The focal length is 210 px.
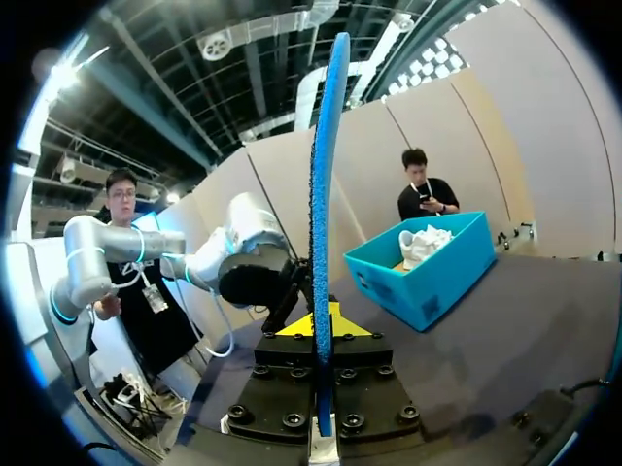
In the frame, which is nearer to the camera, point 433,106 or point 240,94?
point 433,106

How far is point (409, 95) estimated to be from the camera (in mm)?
1556

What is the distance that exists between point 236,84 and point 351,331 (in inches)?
206.67

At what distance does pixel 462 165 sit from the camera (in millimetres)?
1604

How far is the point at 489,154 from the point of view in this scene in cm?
146.7

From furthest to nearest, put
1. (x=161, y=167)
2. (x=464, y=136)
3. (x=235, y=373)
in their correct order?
(x=161, y=167), (x=464, y=136), (x=235, y=373)

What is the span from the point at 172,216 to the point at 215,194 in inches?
22.49

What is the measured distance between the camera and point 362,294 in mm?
661

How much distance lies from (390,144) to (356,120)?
0.396m

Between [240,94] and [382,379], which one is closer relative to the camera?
[382,379]

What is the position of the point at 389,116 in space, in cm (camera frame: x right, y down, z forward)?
(63.0, -119.3, 168.0)

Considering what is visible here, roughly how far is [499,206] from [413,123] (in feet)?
4.121

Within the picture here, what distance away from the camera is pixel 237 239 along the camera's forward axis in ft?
1.056

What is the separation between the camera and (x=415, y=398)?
214 millimetres

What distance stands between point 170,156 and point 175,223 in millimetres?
4289

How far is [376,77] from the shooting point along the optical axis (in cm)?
416.3

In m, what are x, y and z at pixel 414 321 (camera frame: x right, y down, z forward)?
(0.185, 0.171, 0.369)

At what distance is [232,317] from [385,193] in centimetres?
190.7

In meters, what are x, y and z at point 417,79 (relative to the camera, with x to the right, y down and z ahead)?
(2.165, -3.738, 3.330)

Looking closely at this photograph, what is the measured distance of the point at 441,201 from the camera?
1.407 meters

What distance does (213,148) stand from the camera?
4.955 metres

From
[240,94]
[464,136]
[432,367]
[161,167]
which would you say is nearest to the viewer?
[432,367]

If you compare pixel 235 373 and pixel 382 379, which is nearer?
pixel 382 379
